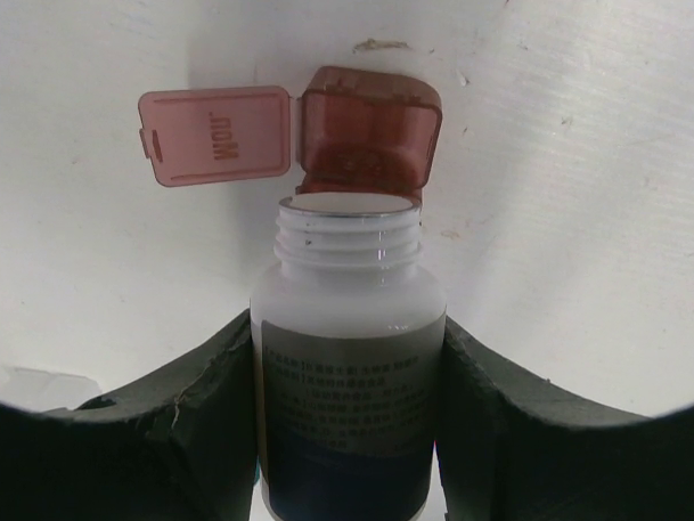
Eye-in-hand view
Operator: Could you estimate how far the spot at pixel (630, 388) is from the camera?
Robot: I'd estimate 8.6 inches.
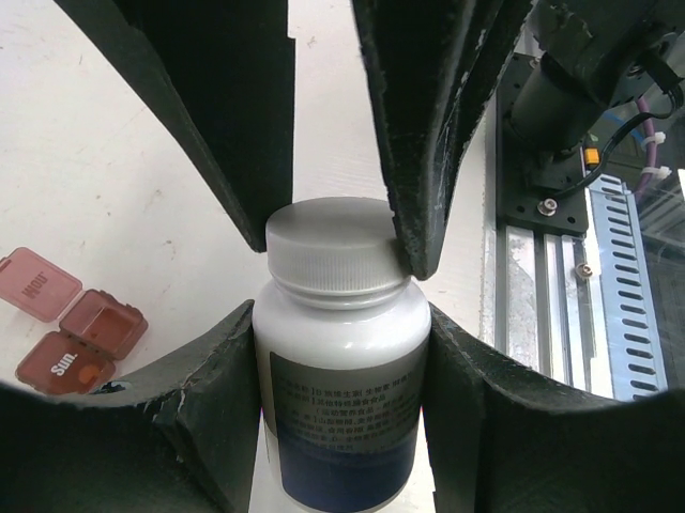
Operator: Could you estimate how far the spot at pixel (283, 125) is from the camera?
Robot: I'd estimate 4.3 inches.
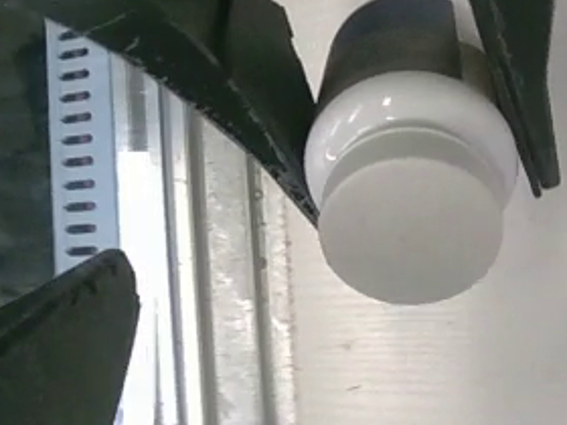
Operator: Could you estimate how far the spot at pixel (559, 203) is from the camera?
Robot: I'd estimate 12.0 inches.
